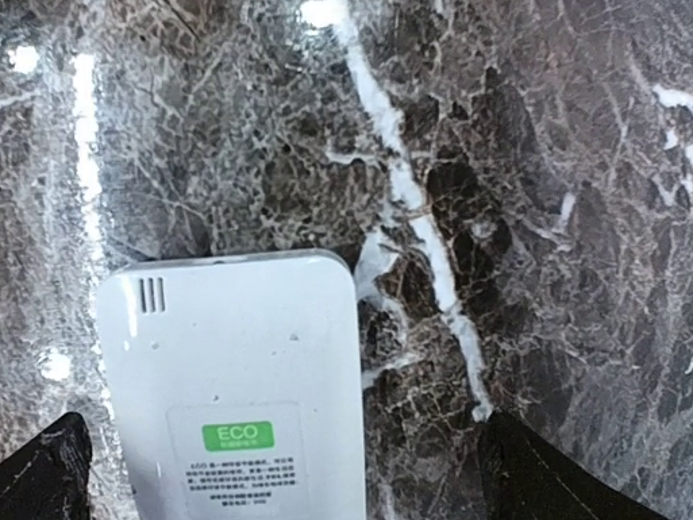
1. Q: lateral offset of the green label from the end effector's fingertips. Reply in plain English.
Lining my fingers up with the green label takes a sideways move of 0.9 cm left.
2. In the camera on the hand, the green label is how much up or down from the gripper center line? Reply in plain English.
For the arm to point straight at the green label, its up/down shift in the gripper's own frame is 0.6 cm up.
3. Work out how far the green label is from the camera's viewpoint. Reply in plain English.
The estimated depth of the green label from the camera is 8.9 cm.
